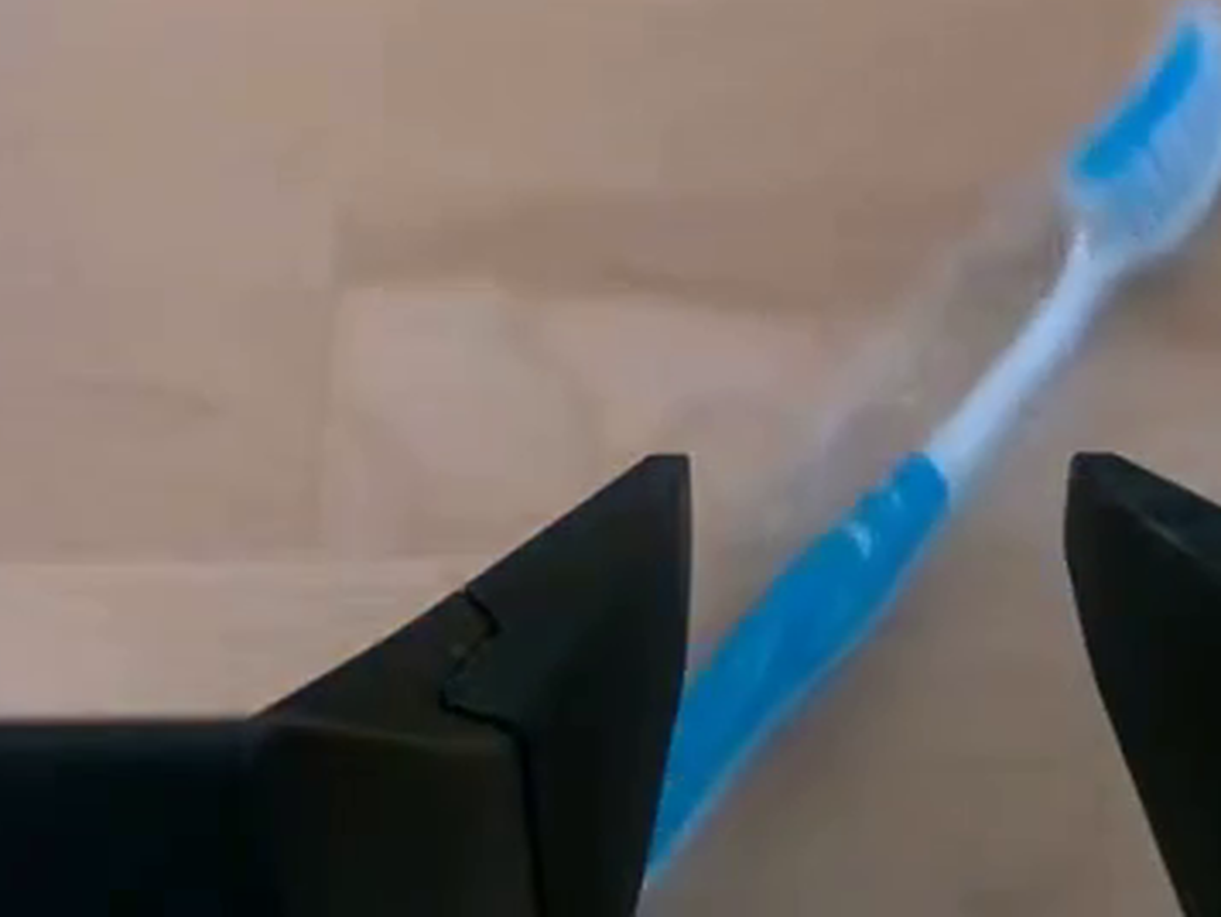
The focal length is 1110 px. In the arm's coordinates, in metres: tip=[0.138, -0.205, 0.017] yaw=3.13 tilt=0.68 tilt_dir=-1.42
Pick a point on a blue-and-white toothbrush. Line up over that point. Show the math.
Blue-and-white toothbrush: at (990, 419)
Where the gripper would land: (883, 522)
Error right in the picture ≈ 0.013 m
Error up in the picture ≈ 0.012 m
Picture right, in the arm's axes = (cos(yaw), sin(yaw)) = (cos(3.13), sin(3.13)) = (-1.000, 0.012)
Picture up, in the arm's axes = (-sin(yaw), cos(yaw)) = (-0.012, -1.000)
Move = error right · picture right + error up · picture up = 0.013 · (-1.000, 0.012) + 0.012 · (-0.012, -1.000) = (-0.013, -0.012) m
New position = tip + move = (0.138, -0.205) + (-0.013, -0.012) = (0.125, -0.217) m
Length of the move = √((-0.013)² + (-0.012)²) = 0.018 m
Lined up already (within 0.02 m)? 0.018 < 0.02, so yes
